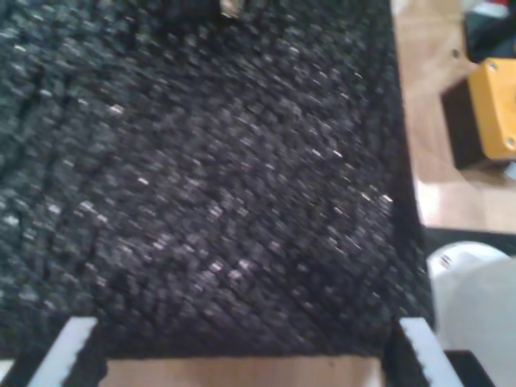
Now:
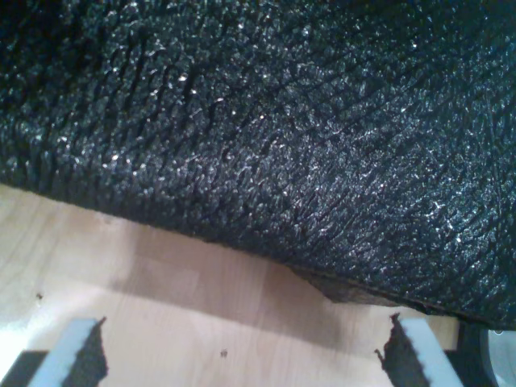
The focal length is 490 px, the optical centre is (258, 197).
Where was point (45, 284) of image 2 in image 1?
out of view
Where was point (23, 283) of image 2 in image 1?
out of view
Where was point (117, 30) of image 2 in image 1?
out of view
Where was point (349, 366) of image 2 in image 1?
out of view
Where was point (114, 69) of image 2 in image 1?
out of view
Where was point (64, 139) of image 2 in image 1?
out of view
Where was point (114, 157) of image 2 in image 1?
out of view
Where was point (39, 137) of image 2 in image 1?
out of view
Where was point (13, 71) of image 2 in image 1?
out of view
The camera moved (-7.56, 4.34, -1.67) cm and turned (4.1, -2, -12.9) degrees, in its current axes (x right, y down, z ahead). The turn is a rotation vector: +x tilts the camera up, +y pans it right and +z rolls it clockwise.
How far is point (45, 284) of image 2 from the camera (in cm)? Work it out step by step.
Match in image 1: out of view, so can't triangulate
Depth ≈ 28.3 cm
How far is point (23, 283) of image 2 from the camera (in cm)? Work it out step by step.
Match in image 1: out of view, so can't triangulate
Depth ≈ 28.0 cm
